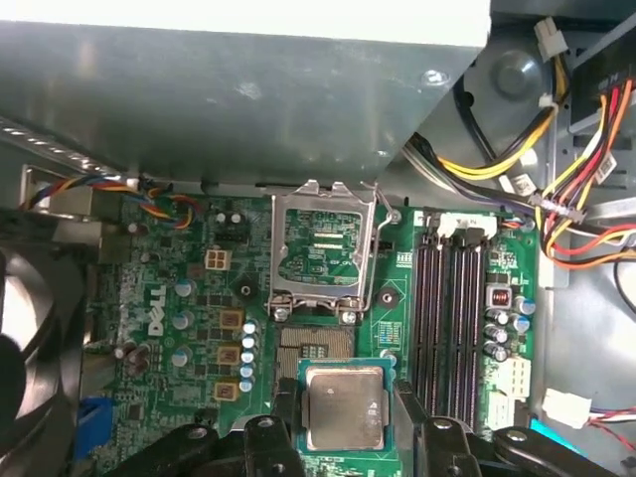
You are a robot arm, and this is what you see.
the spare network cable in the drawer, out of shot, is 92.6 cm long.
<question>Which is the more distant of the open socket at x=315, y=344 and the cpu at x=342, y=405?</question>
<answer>the open socket</answer>
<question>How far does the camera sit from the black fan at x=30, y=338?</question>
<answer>0.141 m</answer>
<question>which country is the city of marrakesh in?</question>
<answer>morocco</answer>
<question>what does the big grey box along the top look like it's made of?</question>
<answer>it looks like it's made of sheet metal.</answer>
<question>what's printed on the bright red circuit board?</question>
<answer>the board is green, not red, and it says dell</answer>
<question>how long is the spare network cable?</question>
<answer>the spare network cable is 92.6 cm long.</answer>
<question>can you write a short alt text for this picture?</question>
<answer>a black gripper holds a square chip over a green circuit board inside an open computer case.</answer>
